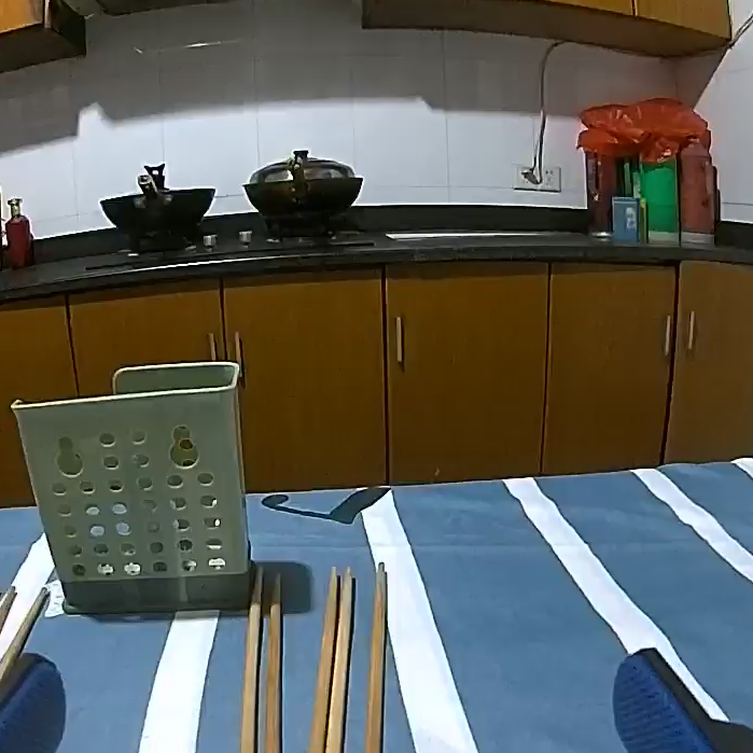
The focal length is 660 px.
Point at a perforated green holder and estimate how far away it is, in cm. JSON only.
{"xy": [134, 476], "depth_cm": 37.8}
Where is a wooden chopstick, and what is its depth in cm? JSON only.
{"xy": [379, 602], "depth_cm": 41.1}
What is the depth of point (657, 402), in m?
1.713
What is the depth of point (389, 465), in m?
1.721
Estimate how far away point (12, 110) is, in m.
1.754
